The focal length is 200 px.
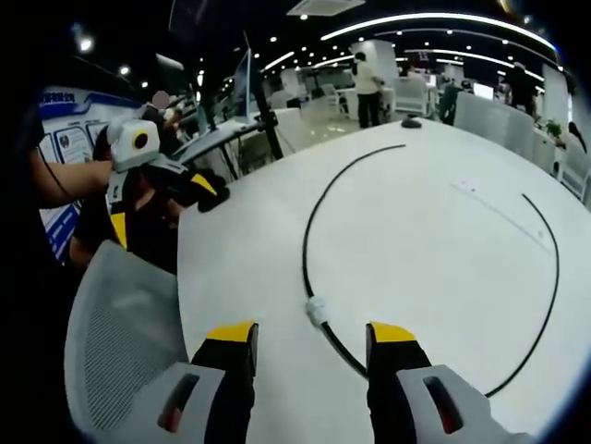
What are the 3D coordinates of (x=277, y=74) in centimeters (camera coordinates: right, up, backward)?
(-72.4, 421.9, -403.8)

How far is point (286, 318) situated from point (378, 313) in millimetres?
108

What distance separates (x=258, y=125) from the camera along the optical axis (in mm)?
525

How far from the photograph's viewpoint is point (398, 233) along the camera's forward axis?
0.276 metres

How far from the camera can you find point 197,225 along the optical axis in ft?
1.403

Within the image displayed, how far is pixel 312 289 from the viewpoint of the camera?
0.241 meters

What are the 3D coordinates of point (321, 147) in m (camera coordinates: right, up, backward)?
(0.060, 0.278, -0.617)

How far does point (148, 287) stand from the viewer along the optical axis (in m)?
0.247

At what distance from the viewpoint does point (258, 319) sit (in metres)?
0.223

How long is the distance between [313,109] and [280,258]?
5.929m

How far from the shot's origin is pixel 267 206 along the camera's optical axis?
0.411 metres

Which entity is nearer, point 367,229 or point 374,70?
point 367,229

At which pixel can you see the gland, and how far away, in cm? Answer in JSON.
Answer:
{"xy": [316, 310], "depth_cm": 21.5}

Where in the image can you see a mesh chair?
[121, 343]

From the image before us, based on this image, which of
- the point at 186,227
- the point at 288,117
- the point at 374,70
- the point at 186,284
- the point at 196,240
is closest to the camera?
the point at 186,284

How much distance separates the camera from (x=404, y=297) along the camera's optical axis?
201mm

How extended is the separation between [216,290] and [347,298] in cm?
19.4

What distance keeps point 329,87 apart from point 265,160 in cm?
294.6

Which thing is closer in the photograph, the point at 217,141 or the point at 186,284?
the point at 186,284
